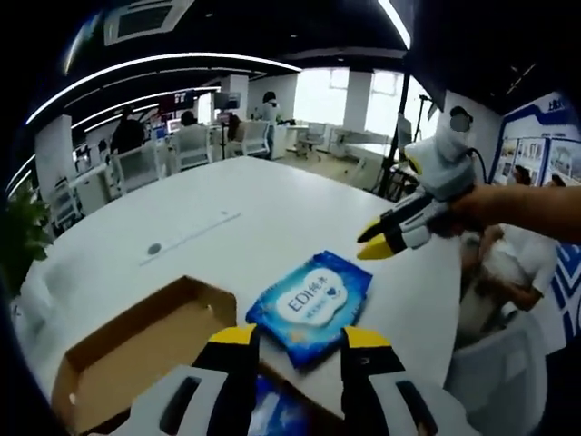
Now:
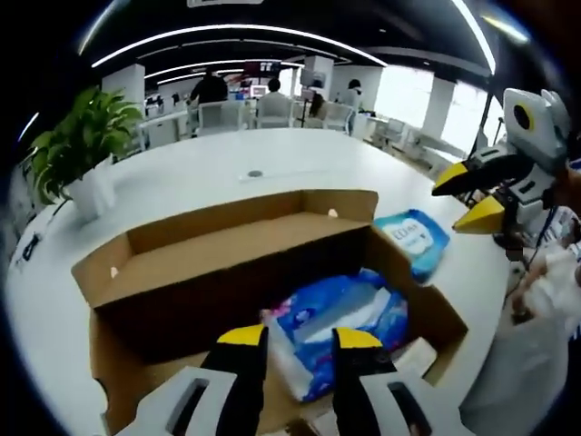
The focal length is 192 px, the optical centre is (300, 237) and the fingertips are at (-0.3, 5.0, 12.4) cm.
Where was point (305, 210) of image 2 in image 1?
[195, 296]
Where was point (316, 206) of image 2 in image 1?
[200, 295]
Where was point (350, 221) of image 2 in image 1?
[221, 323]
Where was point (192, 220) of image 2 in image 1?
[102, 336]
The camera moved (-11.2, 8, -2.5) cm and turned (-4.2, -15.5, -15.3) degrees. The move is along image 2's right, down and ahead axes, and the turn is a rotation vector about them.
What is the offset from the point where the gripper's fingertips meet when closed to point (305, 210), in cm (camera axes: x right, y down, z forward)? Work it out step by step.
In image 1: (195, 296)
Lens distortion: too large to triangulate
Depth by eye: about 32.3 cm
Right of the camera: about 0.8 cm
Down from the camera: about -4.7 cm
From the fingertips = (right, down, depth) - fingertips = (0.8, -4.7, 32.3) - (-0.3, 5.0, 12.4) = (1.1, -9.7, 19.9) cm
If I closed now, would that point be between the fingertips? no
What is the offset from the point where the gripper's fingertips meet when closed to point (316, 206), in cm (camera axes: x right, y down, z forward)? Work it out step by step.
In image 1: (200, 295)
Lens distortion: too large to triangulate
Depth by eye: about 29.7 cm
Right of the camera = (x - centre x) * depth / focal length = (316 - 300) * 29.7 / 192 = 2.5 cm
Down from the camera = (y - centre y) * depth / focal length = (206 - 237) * 29.7 / 192 = -4.8 cm
From the fingertips = (right, down, depth) - fingertips = (2.5, -4.8, 29.7) - (-0.3, 5.0, 12.4) = (2.8, -9.8, 17.3) cm
If I closed now, would that point be between the fingertips? no
